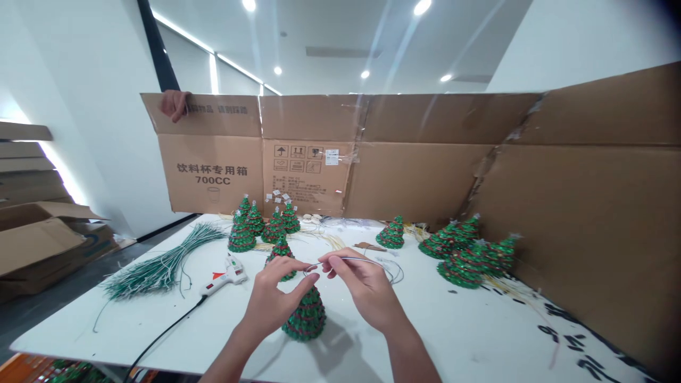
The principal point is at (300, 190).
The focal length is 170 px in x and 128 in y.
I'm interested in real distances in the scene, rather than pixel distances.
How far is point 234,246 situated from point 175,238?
25.7 centimetres

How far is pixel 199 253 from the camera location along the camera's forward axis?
56.3cm

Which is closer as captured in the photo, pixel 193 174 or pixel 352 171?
pixel 352 171

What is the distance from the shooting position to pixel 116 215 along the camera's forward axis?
5.164 feet

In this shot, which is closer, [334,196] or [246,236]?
[246,236]

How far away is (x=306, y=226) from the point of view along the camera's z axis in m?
0.768

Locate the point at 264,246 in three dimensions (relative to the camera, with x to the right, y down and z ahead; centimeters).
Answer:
(-13.3, 28.0, 62.2)

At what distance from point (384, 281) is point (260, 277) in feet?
0.603

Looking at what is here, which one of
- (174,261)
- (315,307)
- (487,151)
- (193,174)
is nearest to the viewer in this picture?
(315,307)

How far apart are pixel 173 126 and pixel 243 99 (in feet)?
1.111

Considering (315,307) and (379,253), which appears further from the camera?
(379,253)

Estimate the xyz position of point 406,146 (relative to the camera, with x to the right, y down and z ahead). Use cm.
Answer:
(40.0, -21.7, 62.2)

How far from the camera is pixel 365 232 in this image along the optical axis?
0.759m

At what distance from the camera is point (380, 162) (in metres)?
0.662

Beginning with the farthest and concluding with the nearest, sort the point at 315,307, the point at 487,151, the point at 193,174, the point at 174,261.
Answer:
1. the point at 193,174
2. the point at 487,151
3. the point at 174,261
4. the point at 315,307

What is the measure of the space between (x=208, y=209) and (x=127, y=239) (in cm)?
144.7

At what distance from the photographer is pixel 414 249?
653 mm

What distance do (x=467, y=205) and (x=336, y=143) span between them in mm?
639

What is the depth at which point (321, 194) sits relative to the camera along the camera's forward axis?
73.9 centimetres

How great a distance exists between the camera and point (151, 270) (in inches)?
18.07

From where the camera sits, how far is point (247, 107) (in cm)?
63.5

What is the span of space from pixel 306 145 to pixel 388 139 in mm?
309

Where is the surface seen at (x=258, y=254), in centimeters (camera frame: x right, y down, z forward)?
(-14.4, 29.5, 57.2)
